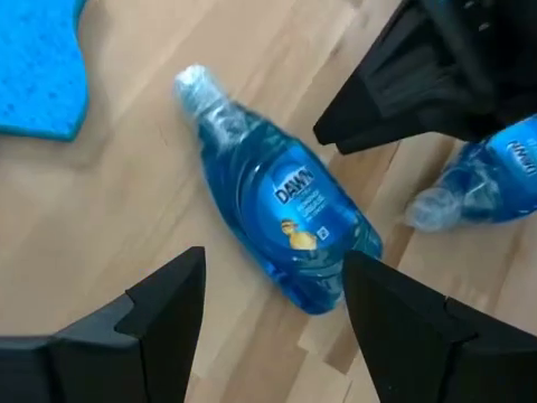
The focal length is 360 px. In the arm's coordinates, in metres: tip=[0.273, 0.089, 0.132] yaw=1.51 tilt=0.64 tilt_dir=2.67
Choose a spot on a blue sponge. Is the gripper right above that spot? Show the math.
Blue sponge: at (18, 96)
Going straight down, the gripper lands at: (206, 280)
Gap right in the picture: about -0.113 m
Gap up in the picture: about 0.098 m
Picture right, in the arm's axes = (cos(yaw), sin(yaw)) = (cos(1.51), sin(1.51)) = (0.061, 0.998)
Picture up, in the arm's axes = (-sin(yaw), cos(yaw)) = (-0.998, 0.061)
Move = gap right * picture right + gap up * picture up = -0.113 * (0.061, 0.998) + 0.098 * (-0.998, 0.061) = (-0.105, -0.107) m
Goal = tip + move = (0.273, 0.089) + (-0.105, -0.107) = (0.168, -0.018) m
Distance to move = sqrt((-0.105)^2 + (-0.107)^2) = 0.150 m
Lined up (within 0.02 m)? 0.150 >= 0.02, so no
